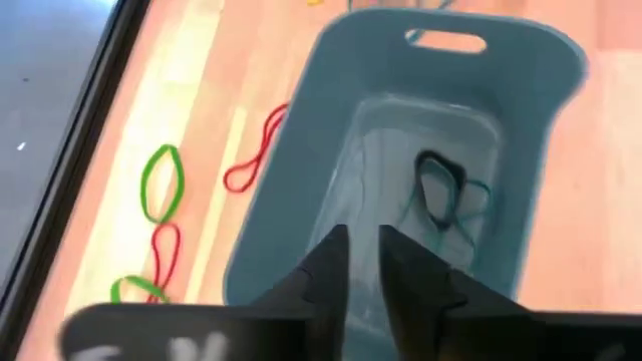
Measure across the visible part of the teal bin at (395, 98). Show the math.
Real size ≈ 14.3 cm
Edges: (282, 129), (529, 223)
Apparent size = √((529 - 282)² + (223 - 129)²) = 264 px
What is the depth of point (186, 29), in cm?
33.9
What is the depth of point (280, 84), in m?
0.293
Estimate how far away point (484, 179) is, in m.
0.226
